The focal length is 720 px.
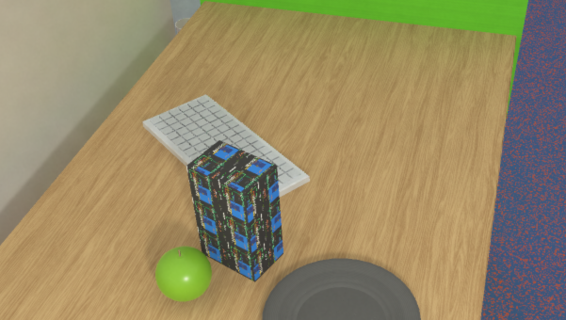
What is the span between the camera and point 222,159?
926 mm

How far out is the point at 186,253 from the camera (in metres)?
0.933

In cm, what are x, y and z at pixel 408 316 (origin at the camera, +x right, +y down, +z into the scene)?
(15.9, 19.9, 90.0)

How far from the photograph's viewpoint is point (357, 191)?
3.639 ft

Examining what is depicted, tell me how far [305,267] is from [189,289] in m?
0.160

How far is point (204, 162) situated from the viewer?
92.3 cm

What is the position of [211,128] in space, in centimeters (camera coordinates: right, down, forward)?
(-12.1, -5.3, 122.8)

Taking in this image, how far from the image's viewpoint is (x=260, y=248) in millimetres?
953

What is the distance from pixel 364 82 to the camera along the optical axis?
1347 mm

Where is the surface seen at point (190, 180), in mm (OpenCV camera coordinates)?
(-119, 26, 934)

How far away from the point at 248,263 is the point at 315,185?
0.216 meters

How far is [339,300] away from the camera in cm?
93.7

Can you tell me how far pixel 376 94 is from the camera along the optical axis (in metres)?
1.314

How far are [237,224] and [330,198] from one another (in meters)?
0.222

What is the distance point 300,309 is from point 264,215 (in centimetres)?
13.2

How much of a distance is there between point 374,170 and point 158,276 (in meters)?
0.398

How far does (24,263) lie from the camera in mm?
1028
